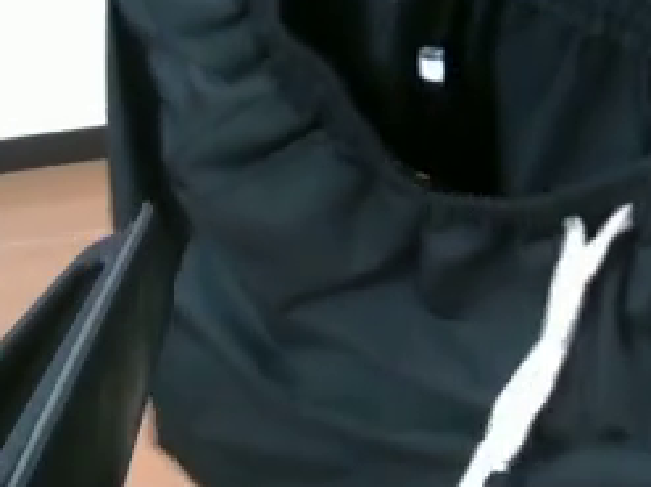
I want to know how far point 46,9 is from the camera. 206 centimetres from the camera.
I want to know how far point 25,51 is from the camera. 209 centimetres from the camera.
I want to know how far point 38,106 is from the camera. 218 centimetres from the camera.
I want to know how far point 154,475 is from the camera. 149 centimetres from the camera.
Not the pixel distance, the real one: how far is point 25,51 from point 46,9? Straight line: 11 centimetres.
